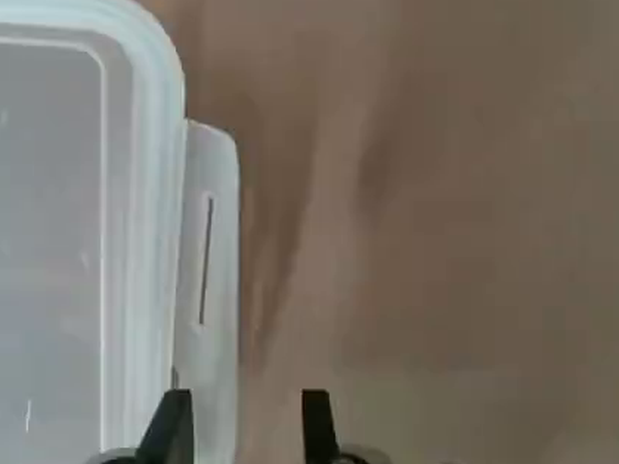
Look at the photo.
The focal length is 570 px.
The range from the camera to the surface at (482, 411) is 27 centimeters.
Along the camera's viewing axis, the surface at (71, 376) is 24 centimeters out.
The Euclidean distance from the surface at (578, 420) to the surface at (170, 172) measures 24 centimeters.
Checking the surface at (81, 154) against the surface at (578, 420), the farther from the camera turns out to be the surface at (578, 420).
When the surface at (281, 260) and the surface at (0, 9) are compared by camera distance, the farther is the surface at (281, 260).
